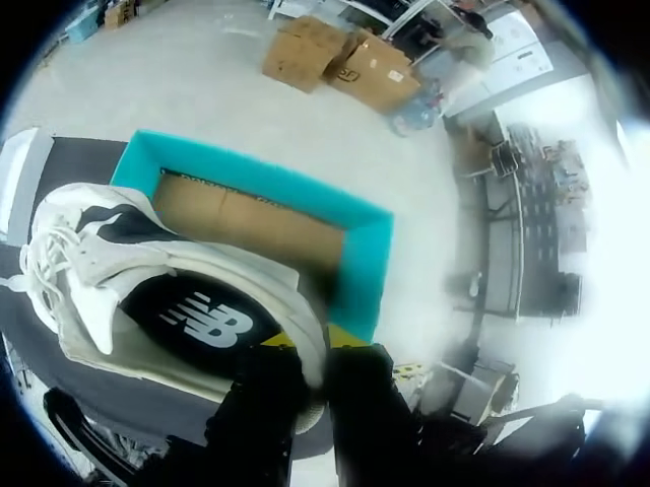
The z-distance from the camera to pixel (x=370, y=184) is 57 in.
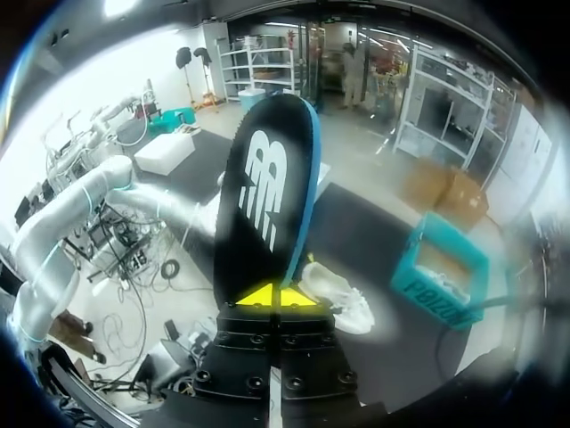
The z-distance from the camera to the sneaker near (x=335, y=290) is 20 in.
